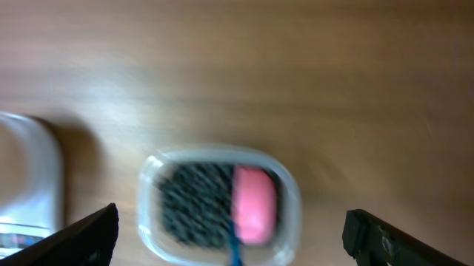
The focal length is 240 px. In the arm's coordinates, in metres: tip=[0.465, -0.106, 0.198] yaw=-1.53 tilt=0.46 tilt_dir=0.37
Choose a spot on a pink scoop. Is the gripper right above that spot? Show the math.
Pink scoop: at (254, 195)
Spot straight below the gripper: (258, 169)
Error right in the picture: about -0.002 m
Error up in the picture: about -0.021 m
Picture right, in the arm's axes = (cos(yaw), sin(yaw)) = (cos(-1.53), sin(-1.53)) = (0.041, -0.999)
Picture up, in the arm's axes = (-sin(yaw), cos(yaw)) = (0.999, 0.041)
Move = error right * picture right + error up * picture up = -0.002 * (0.041, -0.999) + (-0.021) * (0.999, 0.041) = (-0.021, 0.001) m
Target = tip + move = (0.465, -0.106) + (-0.021, 0.001) = (0.444, -0.105) m
Length of the move = sqrt((-0.021)^2 + 0.001^2) = 0.021 m
Lined up (within 0.02 m)? 0.021 >= 0.02, so no
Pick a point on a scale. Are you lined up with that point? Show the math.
Scale: at (32, 185)
Spot straight below the gripper: (258, 169)
Error right in the picture: about -0.305 m
Error up in the picture: about -0.037 m
Picture right, in the arm's axes = (cos(yaw), sin(yaw)) = (cos(-1.53), sin(-1.53)) = (0.041, -0.999)
Picture up, in the arm's axes = (-sin(yaw), cos(yaw)) = (0.999, 0.041)
Move = error right * picture right + error up * picture up = -0.305 * (0.041, -0.999) + (-0.037) * (0.999, 0.041) = (-0.049, 0.303) m
Target = tip + move = (0.465, -0.106) + (-0.049, 0.303) = (0.416, 0.197) m
Length of the move = sqrt((-0.049)^2 + 0.303^2) = 0.307 m
Lined up (within 0.02 m)? 0.307 >= 0.02, so no
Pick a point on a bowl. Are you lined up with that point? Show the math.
Bowl: at (275, 255)
Spot straight below the gripper: (258, 169)
Error right in the picture: about 0.018 m
Error up in the picture: about -0.083 m
Picture right, in the arm's axes = (cos(yaw), sin(yaw)) = (cos(-1.53), sin(-1.53)) = (0.041, -0.999)
Picture up, in the arm's axes = (-sin(yaw), cos(yaw)) = (0.999, 0.041)
Move = error right * picture right + error up * picture up = 0.018 * (0.041, -0.999) + (-0.083) * (0.999, 0.041) = (-0.082, -0.021) m
Target = tip + move = (0.465, -0.106) + (-0.082, -0.021) = (0.383, -0.127) m
Length of the move = sqrt((-0.082)^2 + (-0.021)^2) = 0.085 m
Lined up (within 0.02 m)? 0.085 >= 0.02, so no
